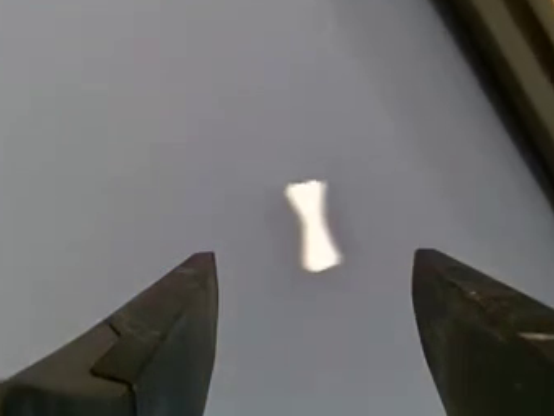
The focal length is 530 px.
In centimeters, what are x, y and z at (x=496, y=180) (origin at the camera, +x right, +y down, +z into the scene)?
(6.5, -0.8, 15.8)

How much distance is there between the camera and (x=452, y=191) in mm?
157

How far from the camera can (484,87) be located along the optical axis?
0.514 ft

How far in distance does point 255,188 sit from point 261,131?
0.02 m

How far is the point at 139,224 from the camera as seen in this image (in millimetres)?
150

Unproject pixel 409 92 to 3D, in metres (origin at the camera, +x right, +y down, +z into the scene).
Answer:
(0.039, -0.034, 0.155)

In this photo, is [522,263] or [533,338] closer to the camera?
[533,338]

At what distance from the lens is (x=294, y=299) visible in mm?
154

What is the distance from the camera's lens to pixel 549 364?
64mm

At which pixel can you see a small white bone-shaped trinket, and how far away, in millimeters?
(310, 227), 154 millimeters

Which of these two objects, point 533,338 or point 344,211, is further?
point 344,211

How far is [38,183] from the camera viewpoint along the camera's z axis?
0.481 ft

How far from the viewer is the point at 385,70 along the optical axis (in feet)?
0.50

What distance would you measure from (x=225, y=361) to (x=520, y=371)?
98 mm

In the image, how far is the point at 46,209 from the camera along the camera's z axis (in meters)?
0.15

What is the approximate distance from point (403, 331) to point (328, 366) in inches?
0.96

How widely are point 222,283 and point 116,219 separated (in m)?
0.04
